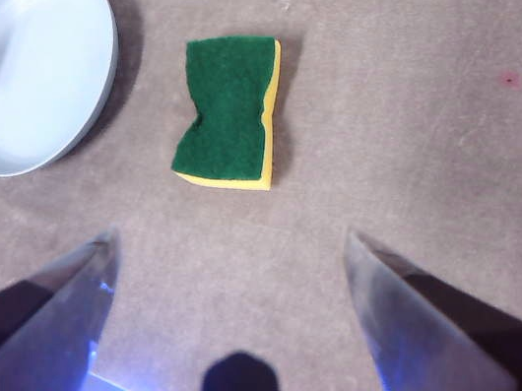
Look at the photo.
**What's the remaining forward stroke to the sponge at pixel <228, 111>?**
Roughly 17.3 cm

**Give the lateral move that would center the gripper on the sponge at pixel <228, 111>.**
0.3 cm to the left

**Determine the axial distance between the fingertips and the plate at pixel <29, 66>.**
Roughly 31.2 cm

